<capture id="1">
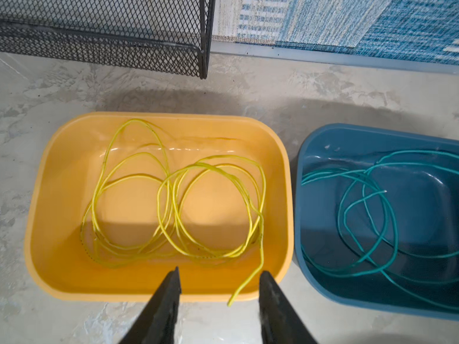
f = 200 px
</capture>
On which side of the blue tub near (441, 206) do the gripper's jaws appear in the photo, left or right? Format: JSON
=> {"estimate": "left"}
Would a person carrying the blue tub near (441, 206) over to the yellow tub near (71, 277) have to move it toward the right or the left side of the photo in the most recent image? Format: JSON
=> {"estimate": "left"}
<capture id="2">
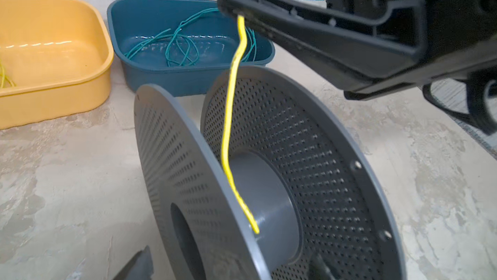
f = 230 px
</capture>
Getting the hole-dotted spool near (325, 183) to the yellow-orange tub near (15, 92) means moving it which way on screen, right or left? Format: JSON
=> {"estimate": "left"}
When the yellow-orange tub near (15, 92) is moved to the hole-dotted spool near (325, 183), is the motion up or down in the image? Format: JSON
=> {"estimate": "down"}
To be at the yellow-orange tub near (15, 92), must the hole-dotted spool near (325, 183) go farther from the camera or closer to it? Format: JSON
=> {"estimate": "farther"}
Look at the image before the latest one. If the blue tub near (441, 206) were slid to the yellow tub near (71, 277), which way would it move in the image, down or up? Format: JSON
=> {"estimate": "down"}
